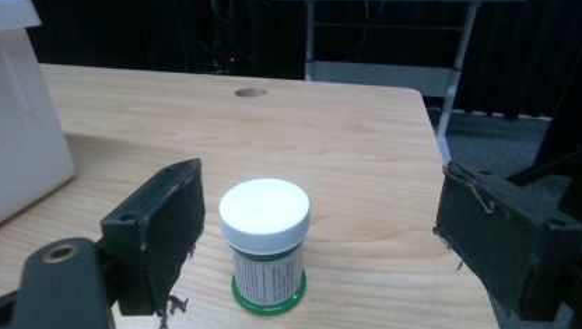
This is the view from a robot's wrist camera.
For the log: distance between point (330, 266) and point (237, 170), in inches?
5.0 in

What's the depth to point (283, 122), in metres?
That's 0.360 m.

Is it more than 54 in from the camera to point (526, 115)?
yes

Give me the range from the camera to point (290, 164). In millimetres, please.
That's 275 mm.

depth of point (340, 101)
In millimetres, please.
I'd estimate 429 mm.

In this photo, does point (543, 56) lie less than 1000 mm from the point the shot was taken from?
no

